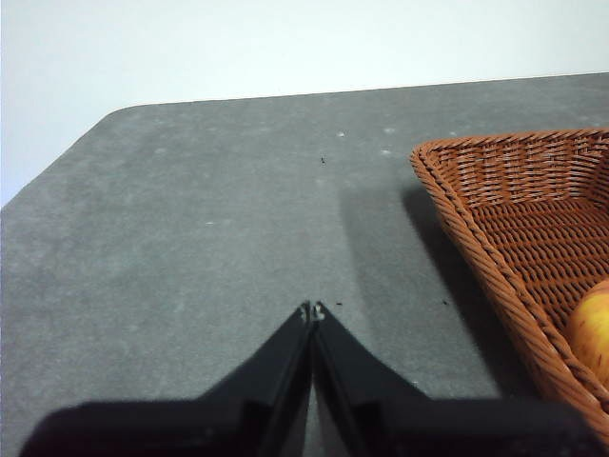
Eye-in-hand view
Depth comparison between the basket at (495, 200) and the surface at (489, 374): which is farther?
Answer: The more distant is the basket at (495, 200).
Depth comparison between the surface at (472, 396) and the surface at (25, 102): which is farther?
Answer: The more distant is the surface at (25, 102).
Depth comparison between the surface at (148, 324) and the surface at (95, 254): which is farther?
Answer: The more distant is the surface at (95, 254).
Depth comparison between the surface at (4, 17) and the surface at (427, 187): which is farther?
Answer: The more distant is the surface at (4, 17).
